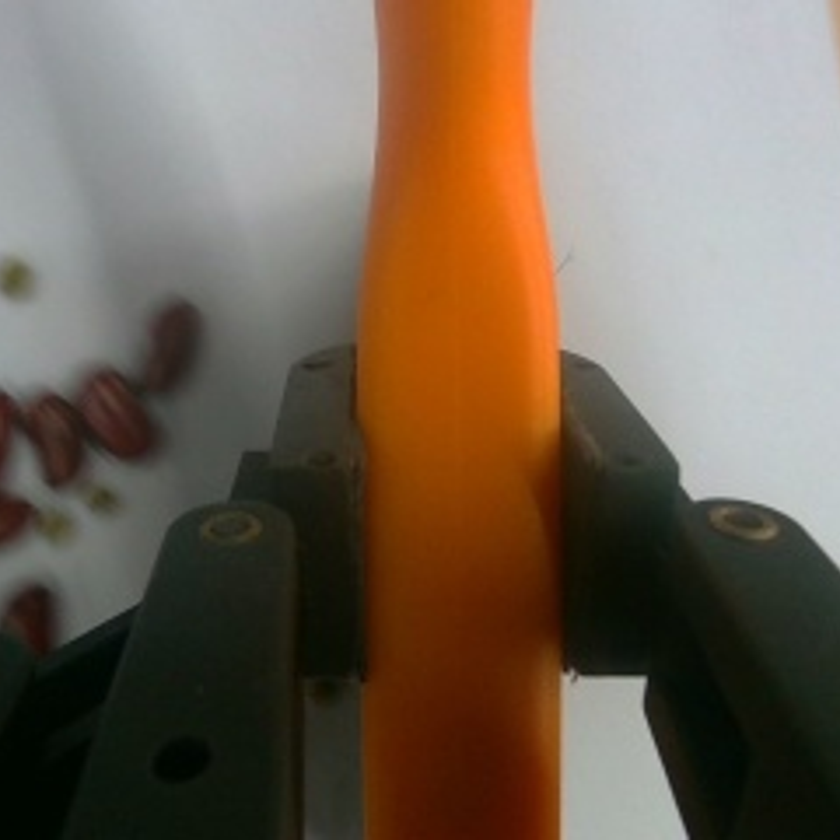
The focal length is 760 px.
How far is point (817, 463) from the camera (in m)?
0.220
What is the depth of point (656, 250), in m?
0.182
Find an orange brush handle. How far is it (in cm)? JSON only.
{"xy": [460, 344], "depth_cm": 7.1}
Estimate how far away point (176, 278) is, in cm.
12.5
